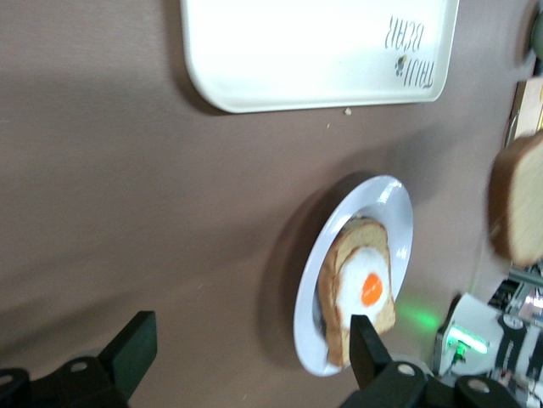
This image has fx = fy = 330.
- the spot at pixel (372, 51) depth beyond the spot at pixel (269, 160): 5.6 centimetres.
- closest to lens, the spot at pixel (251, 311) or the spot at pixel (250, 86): The spot at pixel (250, 86).
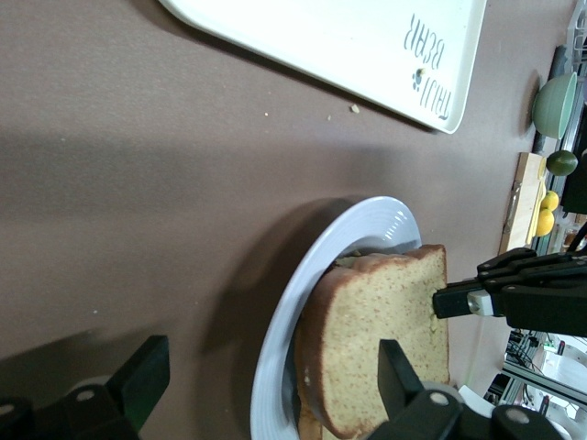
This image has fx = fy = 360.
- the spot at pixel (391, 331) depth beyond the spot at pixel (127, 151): 10.7 centimetres.
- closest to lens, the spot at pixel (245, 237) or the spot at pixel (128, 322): The spot at pixel (128, 322).
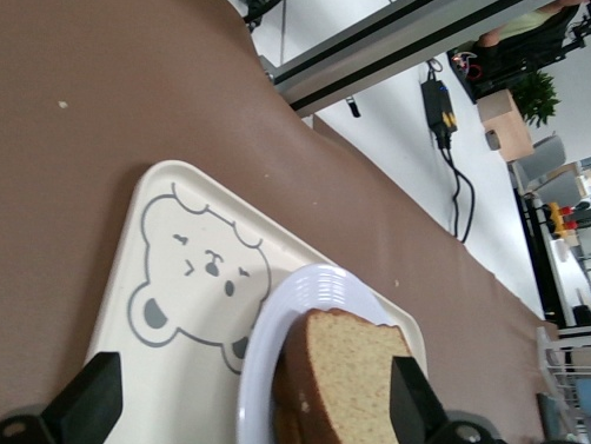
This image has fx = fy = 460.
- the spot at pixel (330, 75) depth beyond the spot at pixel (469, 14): 6.3 centimetres.
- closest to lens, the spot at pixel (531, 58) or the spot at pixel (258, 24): The spot at pixel (258, 24).
